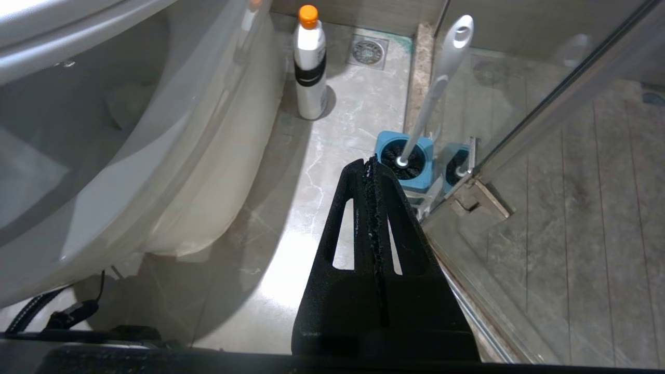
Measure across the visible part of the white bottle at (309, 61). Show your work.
Actual size ≈ 5.3 cm
Opposite edges: (294, 62), (326, 61)
Size in the image = √((326 - 294)² + (62 - 61)²) = 32 px
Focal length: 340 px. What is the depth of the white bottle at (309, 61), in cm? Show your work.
Distance = focal length × actual size / size in the image = 340 × 5.3 / 32 = 56.3 cm
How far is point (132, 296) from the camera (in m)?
0.57
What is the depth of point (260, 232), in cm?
60.7
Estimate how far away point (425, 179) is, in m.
0.50
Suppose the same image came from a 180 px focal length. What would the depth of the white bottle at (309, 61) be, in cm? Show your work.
Distance = focal length × actual size / size in the image = 180 × 5.3 / 32 = 29.8 cm
